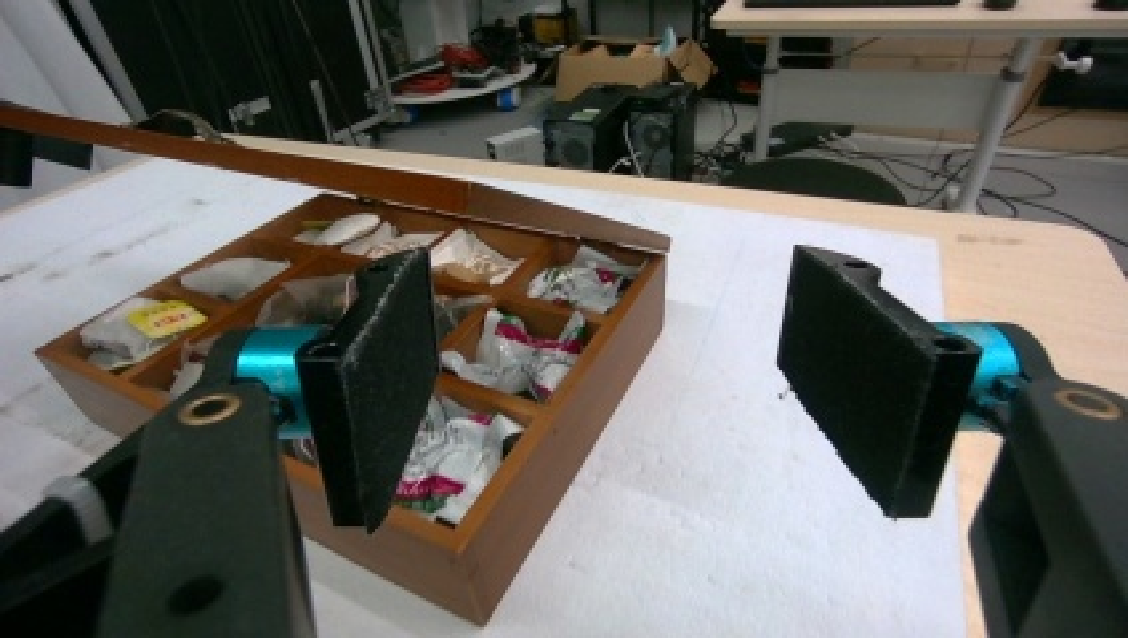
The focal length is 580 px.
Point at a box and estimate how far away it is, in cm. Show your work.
Position in the image: (605, 59)
Edges: (557, 72), (705, 57)
Size in pixels = sqrt((705 - 557)**2 + (72 - 57)**2) = 149 px
Physical size ~ 64.5 cm
Distance = focal length * physical size / size in pixels = 580 * 64.5 / 149 = 251.1 cm
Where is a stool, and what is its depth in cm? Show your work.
Position in the image: (804, 176)
Edges: (737, 167), (895, 186)
Size in pixels = sqrt((895 - 737)**2 + (186 - 167)**2) = 159 px
Physical size ~ 26.6 cm
Distance = focal length * physical size / size in pixels = 580 * 26.6 / 159 = 97.0 cm
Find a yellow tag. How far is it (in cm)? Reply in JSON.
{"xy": [166, 317], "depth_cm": 29.7}
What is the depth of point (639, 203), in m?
0.480
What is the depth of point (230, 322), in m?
0.296
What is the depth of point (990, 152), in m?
1.493
